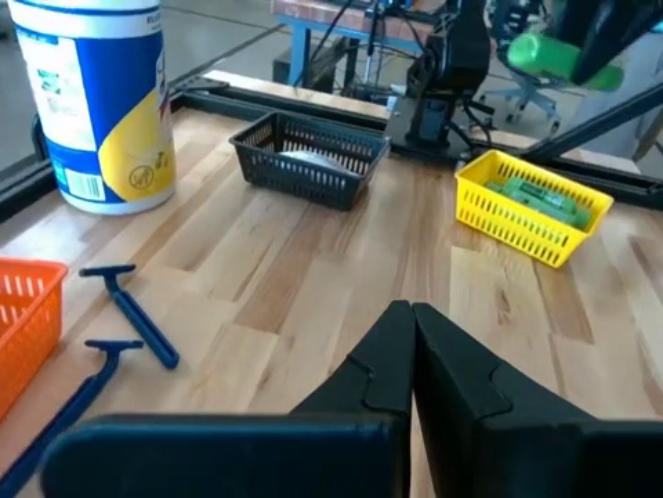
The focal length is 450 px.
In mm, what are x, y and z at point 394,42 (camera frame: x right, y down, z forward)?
(230, -749, 1608)

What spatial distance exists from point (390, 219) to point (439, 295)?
0.13 meters

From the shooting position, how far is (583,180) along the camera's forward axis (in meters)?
0.60

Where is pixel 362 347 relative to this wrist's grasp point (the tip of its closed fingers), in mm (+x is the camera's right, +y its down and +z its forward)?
(-14, -2, -29)

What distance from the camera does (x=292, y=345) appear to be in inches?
13.58

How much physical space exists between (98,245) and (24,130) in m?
2.65

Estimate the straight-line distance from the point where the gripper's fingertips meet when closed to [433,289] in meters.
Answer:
0.31

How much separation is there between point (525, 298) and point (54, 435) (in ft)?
1.25

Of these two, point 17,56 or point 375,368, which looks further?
point 17,56

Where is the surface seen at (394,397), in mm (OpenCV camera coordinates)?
(9, 21, 62)

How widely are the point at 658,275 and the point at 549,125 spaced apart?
3.50 meters

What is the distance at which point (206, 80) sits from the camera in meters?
0.74

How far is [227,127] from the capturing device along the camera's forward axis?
0.65 meters

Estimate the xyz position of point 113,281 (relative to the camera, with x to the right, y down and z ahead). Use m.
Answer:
(-0.172, 0.026, 0.369)

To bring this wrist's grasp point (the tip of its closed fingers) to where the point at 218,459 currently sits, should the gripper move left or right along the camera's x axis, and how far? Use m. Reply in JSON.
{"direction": "left", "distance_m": 0.028}

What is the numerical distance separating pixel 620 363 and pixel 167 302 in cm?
38.0

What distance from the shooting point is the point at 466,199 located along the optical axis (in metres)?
0.49

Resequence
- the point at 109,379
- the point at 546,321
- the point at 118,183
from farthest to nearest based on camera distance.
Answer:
the point at 118,183 > the point at 546,321 > the point at 109,379

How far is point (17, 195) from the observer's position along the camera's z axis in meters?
0.44

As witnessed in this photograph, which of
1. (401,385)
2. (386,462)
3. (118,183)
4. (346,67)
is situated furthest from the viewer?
(346,67)

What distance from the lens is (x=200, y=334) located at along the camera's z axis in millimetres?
346

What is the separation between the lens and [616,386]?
33.8cm

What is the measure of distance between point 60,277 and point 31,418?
8.6 cm

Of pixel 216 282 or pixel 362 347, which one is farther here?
pixel 216 282

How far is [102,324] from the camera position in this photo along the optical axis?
34.3 centimetres

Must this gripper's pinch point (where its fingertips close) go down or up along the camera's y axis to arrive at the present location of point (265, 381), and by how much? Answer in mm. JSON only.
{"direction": "down", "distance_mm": 72}

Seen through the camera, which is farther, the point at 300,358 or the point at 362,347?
the point at 300,358
